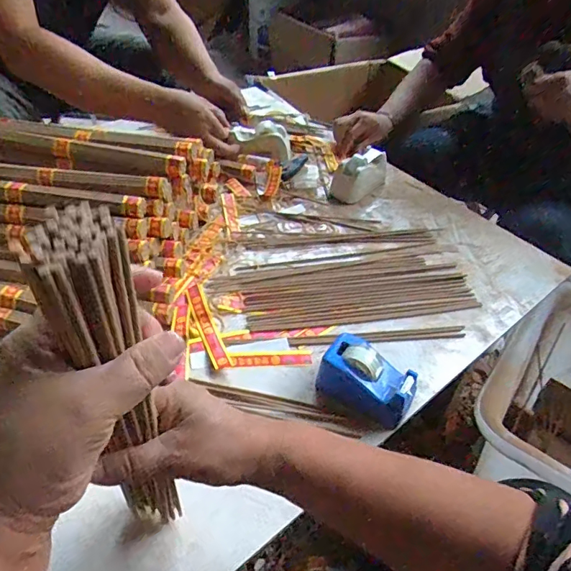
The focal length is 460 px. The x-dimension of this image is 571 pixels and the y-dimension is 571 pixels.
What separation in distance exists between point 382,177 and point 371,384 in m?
0.453

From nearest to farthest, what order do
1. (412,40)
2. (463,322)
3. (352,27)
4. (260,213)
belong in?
(463,322), (260,213), (412,40), (352,27)

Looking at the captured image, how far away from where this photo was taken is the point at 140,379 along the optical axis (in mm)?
207

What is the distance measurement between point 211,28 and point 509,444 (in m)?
2.422

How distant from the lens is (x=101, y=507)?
0.409 metres

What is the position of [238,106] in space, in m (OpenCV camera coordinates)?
(-0.084, -0.321, 0.822)

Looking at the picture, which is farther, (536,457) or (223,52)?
(223,52)

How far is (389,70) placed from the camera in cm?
135.4

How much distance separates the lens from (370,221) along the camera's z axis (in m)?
0.747

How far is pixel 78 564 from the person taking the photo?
0.367m

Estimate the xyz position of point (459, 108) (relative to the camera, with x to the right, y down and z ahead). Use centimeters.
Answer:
(41.5, -42.0, 109.3)

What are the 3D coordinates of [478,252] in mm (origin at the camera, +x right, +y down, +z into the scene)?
(295, -50, 701)

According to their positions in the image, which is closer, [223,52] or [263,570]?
[263,570]

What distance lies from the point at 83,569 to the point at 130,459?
0.551 ft

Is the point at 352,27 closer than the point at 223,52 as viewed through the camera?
Yes

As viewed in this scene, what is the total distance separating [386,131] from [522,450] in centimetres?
61.9

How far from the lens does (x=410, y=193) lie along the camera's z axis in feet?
2.677

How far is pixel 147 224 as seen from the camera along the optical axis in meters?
0.564

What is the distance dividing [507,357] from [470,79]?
699mm

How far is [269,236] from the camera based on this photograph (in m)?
0.690

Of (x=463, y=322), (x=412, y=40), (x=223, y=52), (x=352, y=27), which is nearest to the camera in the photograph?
(x=463, y=322)

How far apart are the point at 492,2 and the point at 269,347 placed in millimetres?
878

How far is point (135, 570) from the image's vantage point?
14.61 inches
